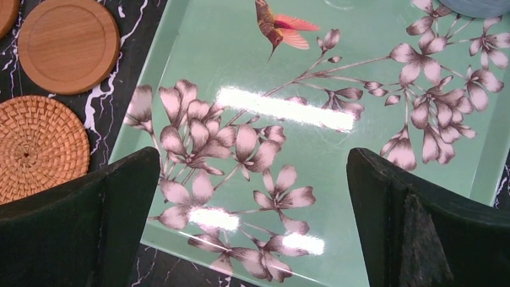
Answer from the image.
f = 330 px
### Does the end effector have to travel left to line up with the brown coaster near column 44, row 140? (Y/N)
Y.

### What left-right shift would put the TCP in line with the wood coaster near column 68, row 35? (in m)
About 0.17 metres to the left.

### If we only count the gripper's forward direction, how far is the wood coaster near column 68, row 35 from the fingertips? (in m)
Still 0.16 metres.

### How far must you still advance to be level with the brown coaster near column 44, row 140? (in m)
Looks like 0.09 metres.

